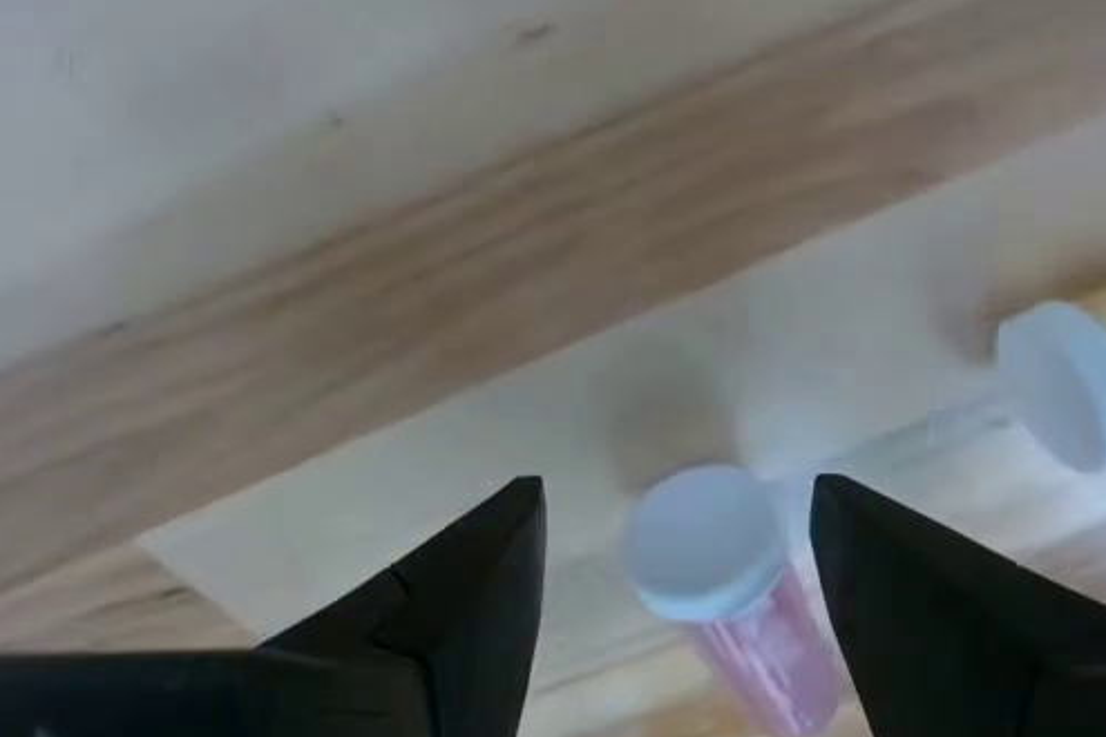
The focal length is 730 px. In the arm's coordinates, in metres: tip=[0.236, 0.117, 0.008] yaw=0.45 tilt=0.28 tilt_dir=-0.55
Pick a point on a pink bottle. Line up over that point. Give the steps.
Pink bottle: pixel (707, 552)
Going straight down, the gripper lands at: (656, 441)
Offset right in the image ≈ 0.004 m
Offset up in the image ≈ -0.010 m
Image right, in the arm's axes = (cos(yaw), sin(yaw)) = (cos(0.45), sin(0.45)) = (0.900, 0.435)
Image up, in the arm's axes = (-sin(yaw), cos(yaw)) = (-0.435, 0.900)
Move = offset right × image right + offset up × image up = 0.004 × (0.900, 0.435) + (-0.010) × (-0.435, 0.900) = (0.008, -0.007) m
New position = tip + move = (0.236, 0.117) + (0.008, -0.007) = (0.244, 0.110) m
Distance to move = √(0.008² + (-0.007)²) = 0.011 m
Lined up before moving (within 0.02 m)? 0.011 < 0.02, so yes
